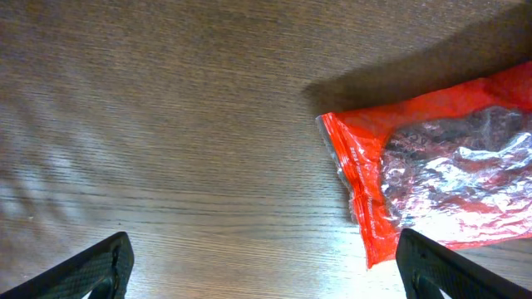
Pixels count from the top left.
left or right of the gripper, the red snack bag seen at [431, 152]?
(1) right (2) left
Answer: (1) right
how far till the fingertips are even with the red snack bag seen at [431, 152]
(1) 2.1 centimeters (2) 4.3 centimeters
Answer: (2) 4.3 centimeters
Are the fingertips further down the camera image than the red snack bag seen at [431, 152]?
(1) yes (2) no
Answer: (1) yes
